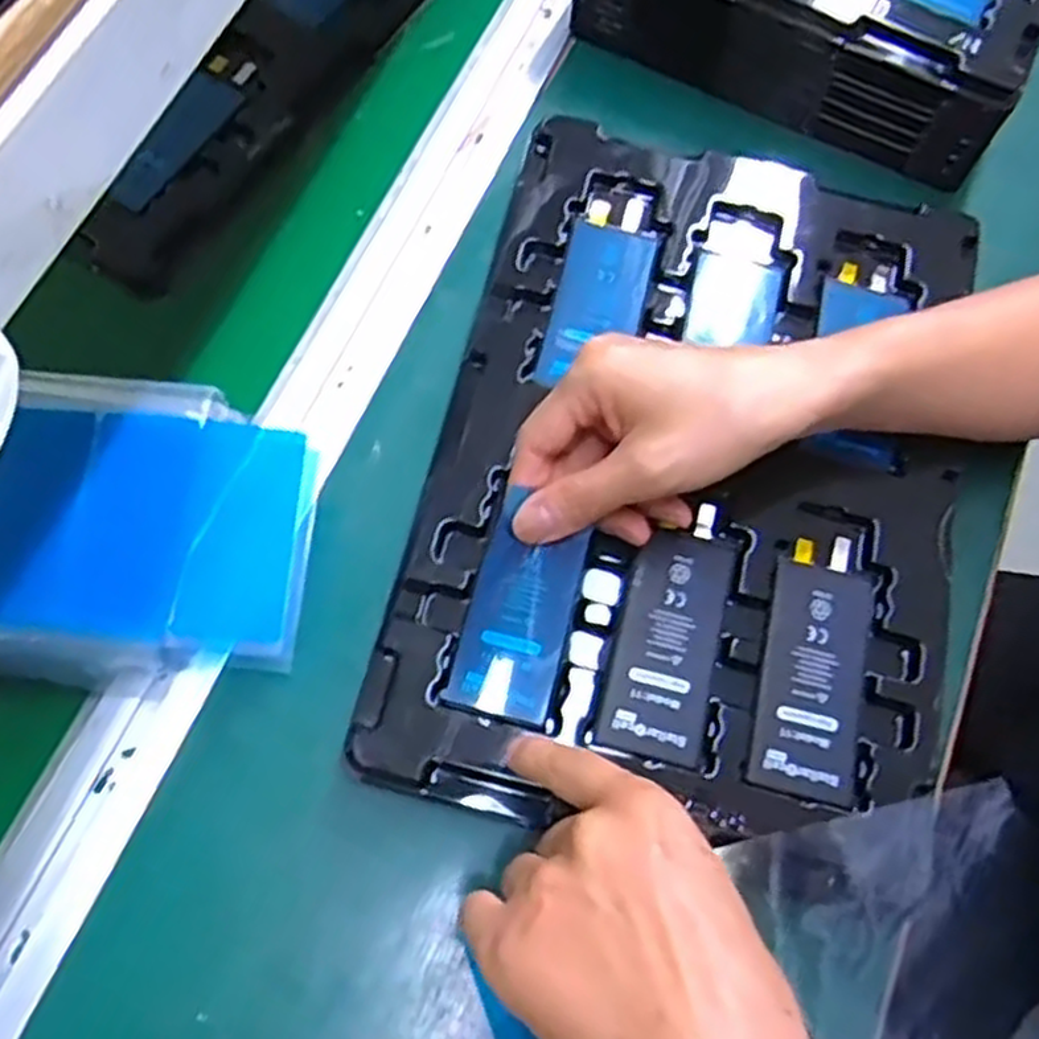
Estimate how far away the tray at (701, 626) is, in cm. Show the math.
Opposite edges: (720, 152), (536, 829)
Physical span ≈ 31.5 cm
Span in the image = sqrt((720 - 536)^2 + (829 - 152)^2) = 702 px
Focal length ≈ 910 px
Depth = focal length * physical span / span in the image = 910 * 31.5 / 702 = 40.8 cm
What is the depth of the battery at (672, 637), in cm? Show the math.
Opposite edges: (688, 535), (643, 757)
Physical span ≈ 9.5 cm
Span in the image = sqrt((688 - 643)^2 + (757 - 535)^2) = 227 px
Depth = focal length * physical span / span in the image = 910 * 9.5 / 227 = 38.1 cm
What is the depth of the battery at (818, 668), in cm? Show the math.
Opposite edges: (830, 567), (796, 797)
Physical span ≈ 9.8 cm
Span in the image = sqrt((830 - 796)^2 + (797 - 567)^2) = 232 px
Depth = focal length * physical span / span in the image = 910 * 9.8 / 232 = 38.4 cm
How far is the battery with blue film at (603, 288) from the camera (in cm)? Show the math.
Opposite edges: (611, 190), (560, 378)
Physical span ≈ 9.4 cm
Span in the image = sqrt((611 - 560)^2 + (378 - 190)^2) = 195 px
Depth = focal length * physical span / span in the image = 910 * 9.4 / 195 = 43.9 cm
